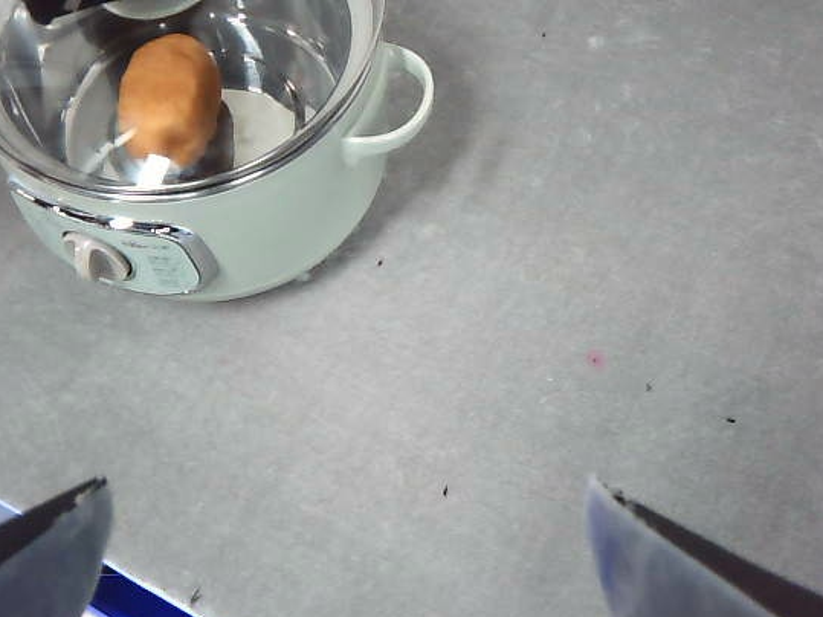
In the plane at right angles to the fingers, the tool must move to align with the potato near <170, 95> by 112 mm left and 73 mm up.
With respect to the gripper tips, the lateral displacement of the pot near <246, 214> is 63 mm left.
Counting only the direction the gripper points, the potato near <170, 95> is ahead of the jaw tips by 321 mm.
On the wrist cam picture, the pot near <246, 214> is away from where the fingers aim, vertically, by 13 mm up.
